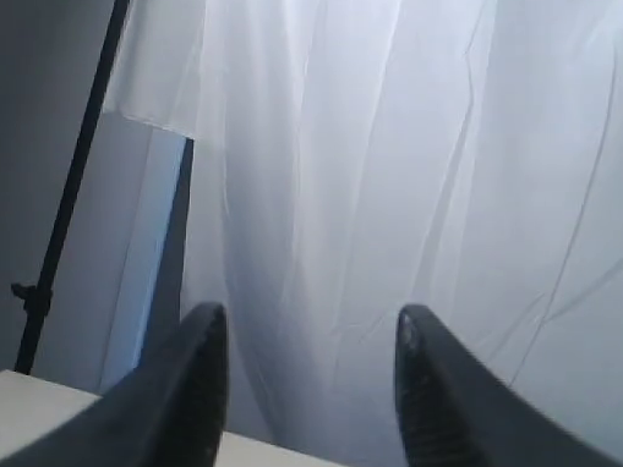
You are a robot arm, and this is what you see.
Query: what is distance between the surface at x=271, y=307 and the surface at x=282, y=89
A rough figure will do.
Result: 31 cm
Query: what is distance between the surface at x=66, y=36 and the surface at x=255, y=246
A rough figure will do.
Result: 52 cm
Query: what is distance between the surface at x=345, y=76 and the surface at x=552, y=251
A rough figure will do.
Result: 35 cm
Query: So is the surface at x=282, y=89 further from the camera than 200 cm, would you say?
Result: No
